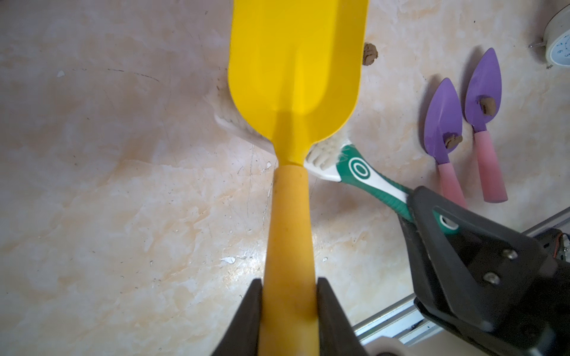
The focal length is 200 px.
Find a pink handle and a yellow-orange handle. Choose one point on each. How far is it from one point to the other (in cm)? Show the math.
Pink handle: at (489, 168), depth ≈ 29.9 cm
Yellow-orange handle: at (289, 318), depth ≈ 6.8 cm
Difference across the image ≈ 30.6 cm
Depth difference = 29.9 - 6.8 = 23.1 cm
Distance = √(difference across the image² + depth difference²) = √(30.6² + 23.1²) = 38.3 cm
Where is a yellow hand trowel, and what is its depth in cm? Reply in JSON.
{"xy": [297, 41], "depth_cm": 11.0}
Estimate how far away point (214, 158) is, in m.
0.235
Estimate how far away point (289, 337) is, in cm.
6.2
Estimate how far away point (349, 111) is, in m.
0.109
